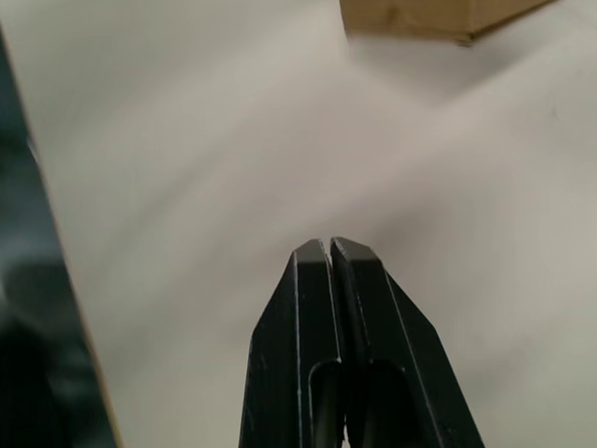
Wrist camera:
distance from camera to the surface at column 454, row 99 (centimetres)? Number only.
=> 21.7
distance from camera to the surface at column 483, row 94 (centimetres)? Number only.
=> 21.6
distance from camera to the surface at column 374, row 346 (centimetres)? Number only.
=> 6.1
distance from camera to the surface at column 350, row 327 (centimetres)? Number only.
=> 6.7
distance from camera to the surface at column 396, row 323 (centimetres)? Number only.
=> 6.6
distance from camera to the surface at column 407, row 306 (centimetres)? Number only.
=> 6.9
